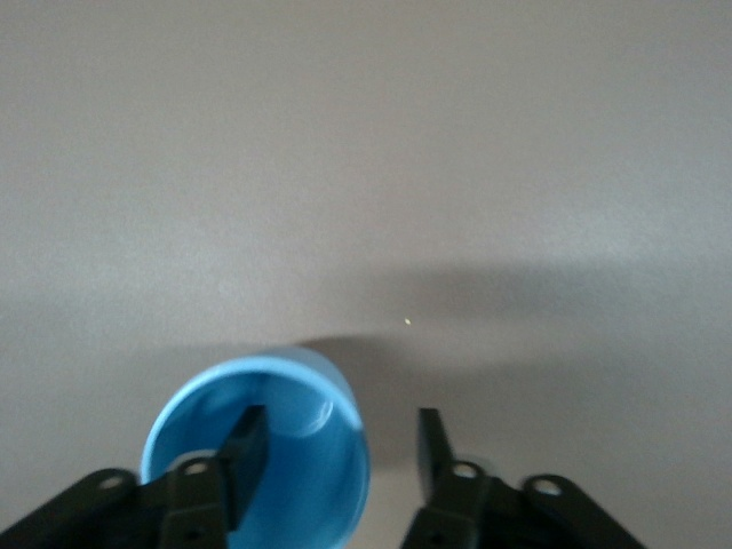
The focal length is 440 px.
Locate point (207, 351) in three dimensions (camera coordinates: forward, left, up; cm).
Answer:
(25.1, 9.2, -4.1)

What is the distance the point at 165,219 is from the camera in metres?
0.251

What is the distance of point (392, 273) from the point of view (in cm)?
25.5

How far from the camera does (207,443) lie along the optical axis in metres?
0.198

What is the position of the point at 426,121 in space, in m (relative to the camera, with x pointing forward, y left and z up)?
(0.256, -0.033, 0.091)

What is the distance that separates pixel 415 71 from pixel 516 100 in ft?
0.201

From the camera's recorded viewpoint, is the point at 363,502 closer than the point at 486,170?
Yes

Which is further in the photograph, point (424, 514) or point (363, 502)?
point (363, 502)

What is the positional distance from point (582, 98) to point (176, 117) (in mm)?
237

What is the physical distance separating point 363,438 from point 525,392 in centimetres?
13.8

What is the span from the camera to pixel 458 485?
11.1 centimetres

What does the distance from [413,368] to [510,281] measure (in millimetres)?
76

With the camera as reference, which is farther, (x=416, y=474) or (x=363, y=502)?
(x=416, y=474)

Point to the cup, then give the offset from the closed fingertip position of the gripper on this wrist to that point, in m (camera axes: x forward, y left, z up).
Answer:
(287, 479), offset (0.051, 0.030, -0.036)

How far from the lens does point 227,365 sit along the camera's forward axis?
157mm

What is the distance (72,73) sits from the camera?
0.250 meters

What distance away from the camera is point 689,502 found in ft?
0.855

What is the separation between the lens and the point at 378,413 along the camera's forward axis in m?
0.254
